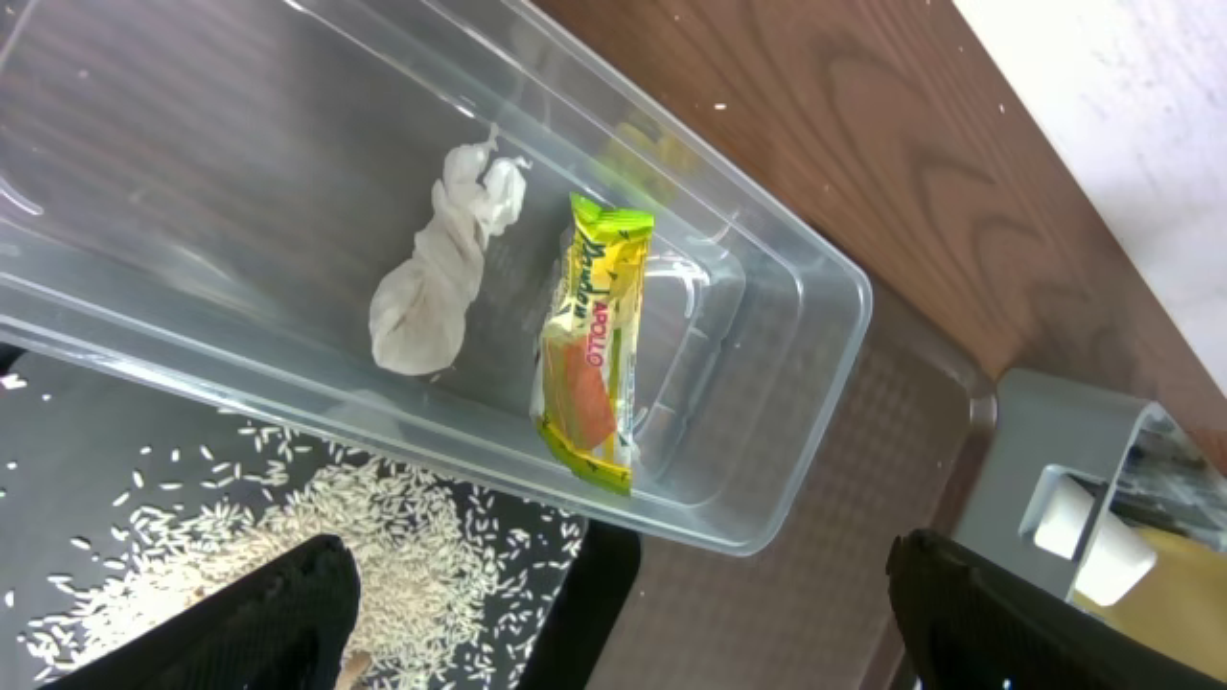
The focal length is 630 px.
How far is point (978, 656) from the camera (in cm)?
7.1
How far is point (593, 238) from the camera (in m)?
0.277
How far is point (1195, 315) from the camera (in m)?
0.687
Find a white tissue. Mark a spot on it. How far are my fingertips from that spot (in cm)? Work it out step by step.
Where the fingertips would meet: pixel (611, 566), depth: about 9.5 cm
White tissue: pixel (424, 298), depth: about 24.7 cm
Ahead = object depth - fingertip depth = 24.7 - 9.5 = 15.2 cm
Right of the fingertips: about -7.6 cm
Down from the fingertips: about -5.3 cm
Distance = sqrt(ahead^2 + right^2 + down^2) = sqrt(15.2^2 + (-7.6)^2 + (-5.3)^2) = 17.8 cm
